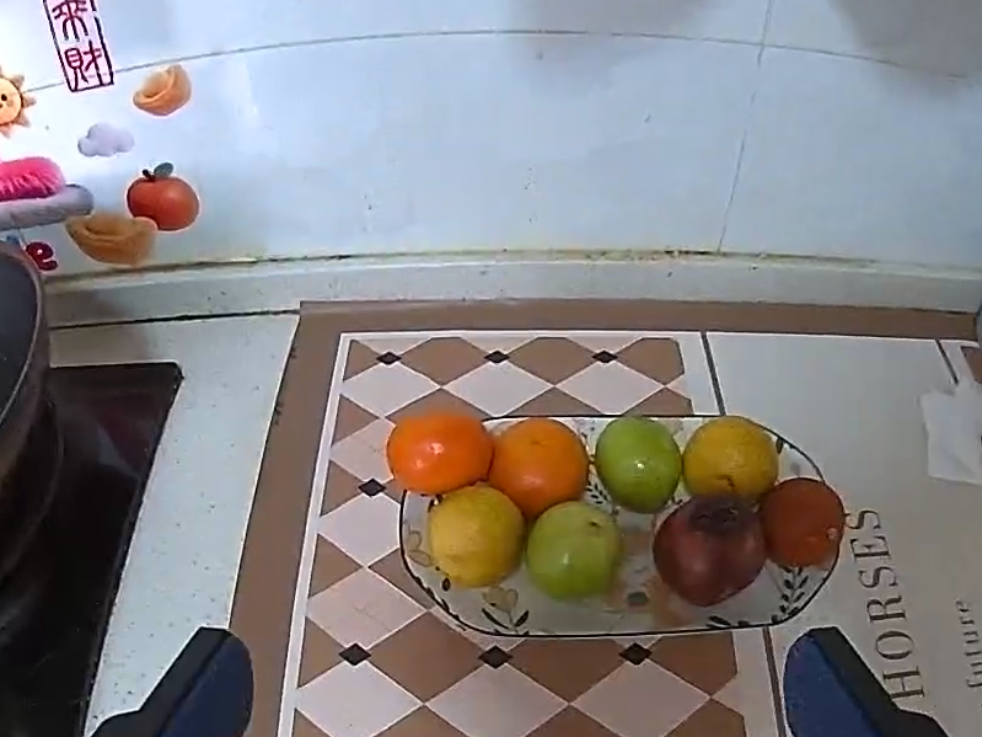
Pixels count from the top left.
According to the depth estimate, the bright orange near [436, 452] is 43 cm from the camera.
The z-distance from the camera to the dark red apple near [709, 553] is 40 cm.
